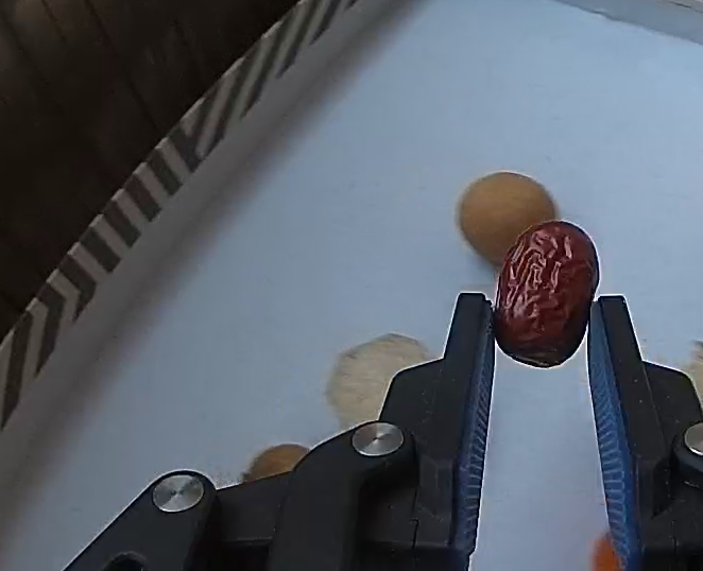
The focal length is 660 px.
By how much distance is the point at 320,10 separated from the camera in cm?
22.8

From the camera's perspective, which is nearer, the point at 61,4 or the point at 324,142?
the point at 324,142

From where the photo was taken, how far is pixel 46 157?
0.300 metres

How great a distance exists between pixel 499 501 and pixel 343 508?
0.316ft

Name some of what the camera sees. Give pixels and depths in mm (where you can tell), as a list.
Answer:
- wrinkled red date [546,293]: 116 mm
- round tan fruit [506,217]
- striped tray [142,203]: 202 mm

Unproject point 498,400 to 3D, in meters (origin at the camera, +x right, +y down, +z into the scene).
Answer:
(0.038, 0.032, 0.172)

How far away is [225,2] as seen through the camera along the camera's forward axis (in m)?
0.367

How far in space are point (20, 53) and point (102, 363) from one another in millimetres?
155

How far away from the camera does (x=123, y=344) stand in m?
0.209

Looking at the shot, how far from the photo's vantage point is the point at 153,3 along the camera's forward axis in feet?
1.053

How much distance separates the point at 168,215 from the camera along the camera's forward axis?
0.698 feet

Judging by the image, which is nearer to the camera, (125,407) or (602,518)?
(602,518)

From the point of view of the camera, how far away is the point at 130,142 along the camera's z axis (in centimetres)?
34.7

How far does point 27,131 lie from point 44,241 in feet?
0.191

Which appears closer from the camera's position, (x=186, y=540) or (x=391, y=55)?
(x=186, y=540)

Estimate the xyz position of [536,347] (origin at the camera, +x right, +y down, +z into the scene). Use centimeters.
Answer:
(3.3, 1.2, 11.7)

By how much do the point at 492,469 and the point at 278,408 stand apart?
2.44 inches

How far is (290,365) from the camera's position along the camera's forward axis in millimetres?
193
